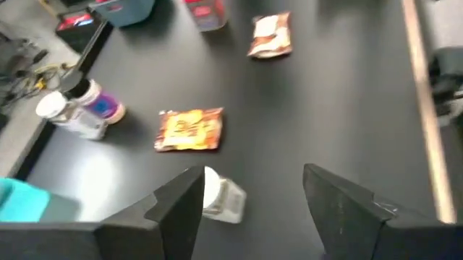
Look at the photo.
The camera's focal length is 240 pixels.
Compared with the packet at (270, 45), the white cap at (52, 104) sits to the left in the photo.
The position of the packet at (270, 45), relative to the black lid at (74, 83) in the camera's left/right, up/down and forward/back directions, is 33 cm to the right, 7 cm up and 3 cm forward.
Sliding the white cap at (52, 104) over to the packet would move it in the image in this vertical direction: up.
